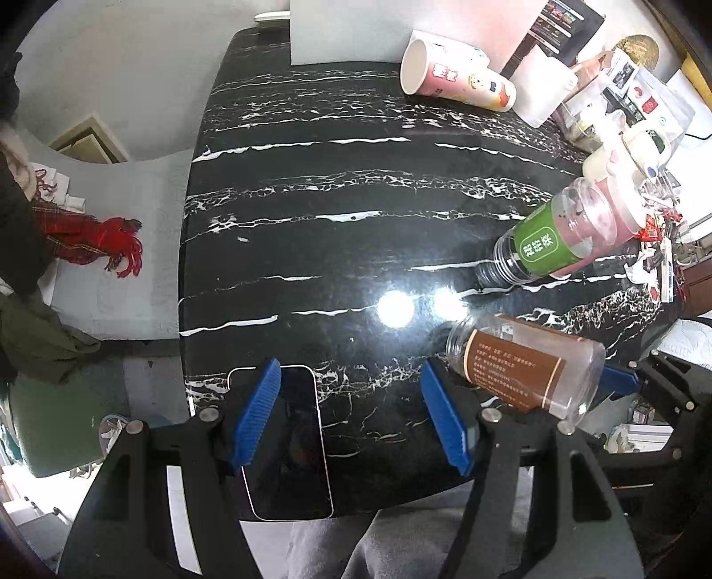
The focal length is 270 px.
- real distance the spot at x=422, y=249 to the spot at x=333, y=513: 267 millimeters
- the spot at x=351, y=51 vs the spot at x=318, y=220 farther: the spot at x=351, y=51
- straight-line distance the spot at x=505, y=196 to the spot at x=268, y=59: 414 millimeters
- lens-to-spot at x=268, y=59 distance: 314 millimeters
